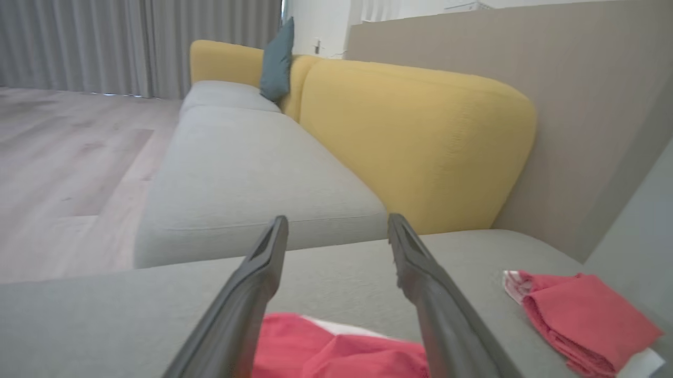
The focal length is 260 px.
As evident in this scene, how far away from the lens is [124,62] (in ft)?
8.62

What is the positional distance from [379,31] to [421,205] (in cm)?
109.5

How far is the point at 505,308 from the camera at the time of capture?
34.2 cm

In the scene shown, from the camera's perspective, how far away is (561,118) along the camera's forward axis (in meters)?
0.61

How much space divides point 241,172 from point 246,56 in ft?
7.11

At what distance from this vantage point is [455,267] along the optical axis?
41.5 centimetres

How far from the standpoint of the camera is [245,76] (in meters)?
2.37

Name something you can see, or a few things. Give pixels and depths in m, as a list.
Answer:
- yellow backrest [420, 142]: 0.619 m

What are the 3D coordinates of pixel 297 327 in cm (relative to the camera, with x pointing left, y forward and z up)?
(3.3, 21.4, -10.7)

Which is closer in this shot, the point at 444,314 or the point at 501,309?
the point at 444,314

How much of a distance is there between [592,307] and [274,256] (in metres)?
0.45

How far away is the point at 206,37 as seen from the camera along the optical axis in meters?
2.84

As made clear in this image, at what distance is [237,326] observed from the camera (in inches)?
2.44

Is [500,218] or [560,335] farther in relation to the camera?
[500,218]

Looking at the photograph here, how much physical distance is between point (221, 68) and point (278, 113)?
1359 mm

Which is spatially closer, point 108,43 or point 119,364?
point 119,364

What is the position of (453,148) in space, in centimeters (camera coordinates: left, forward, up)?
(-25.7, 56.2, 11.4)

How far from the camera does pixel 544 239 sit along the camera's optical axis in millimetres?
645
